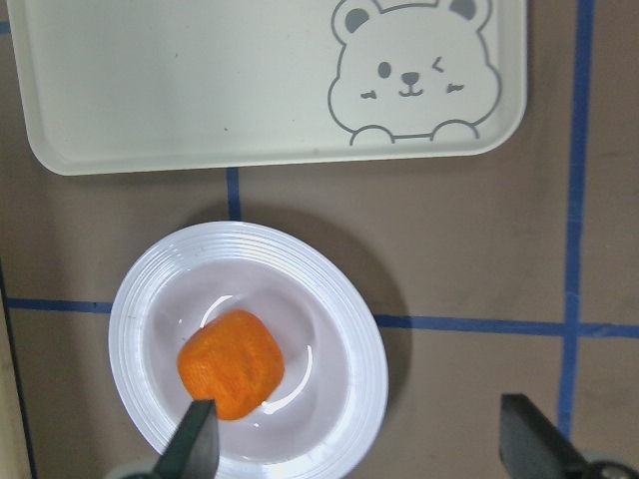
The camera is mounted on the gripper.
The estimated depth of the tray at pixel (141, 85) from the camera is 35 centimeters.
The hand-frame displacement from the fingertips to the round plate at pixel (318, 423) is 2 centimeters left, 10 centimeters down and 19 centimeters forward.
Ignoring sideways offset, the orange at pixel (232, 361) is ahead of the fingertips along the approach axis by 16 centimeters.
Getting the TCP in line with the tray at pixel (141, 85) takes 15 centimeters left and 16 centimeters up.
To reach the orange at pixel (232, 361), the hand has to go left.
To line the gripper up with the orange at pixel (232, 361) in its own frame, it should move 7 centimeters left and 4 centimeters down.
